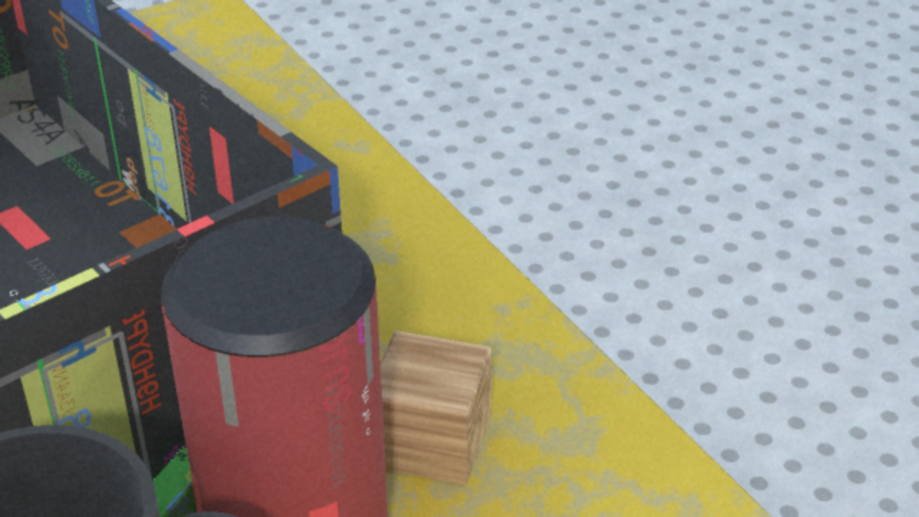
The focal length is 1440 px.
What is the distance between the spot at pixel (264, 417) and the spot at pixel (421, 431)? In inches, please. around 4.0 in
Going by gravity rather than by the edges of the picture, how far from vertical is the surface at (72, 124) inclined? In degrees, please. around 0°
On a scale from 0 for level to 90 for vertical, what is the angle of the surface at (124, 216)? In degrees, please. around 0°
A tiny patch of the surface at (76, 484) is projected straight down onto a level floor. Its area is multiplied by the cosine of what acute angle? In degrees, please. around 89°
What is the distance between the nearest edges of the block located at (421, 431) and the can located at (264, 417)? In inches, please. around 0.3 in
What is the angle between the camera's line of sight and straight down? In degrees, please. around 51°
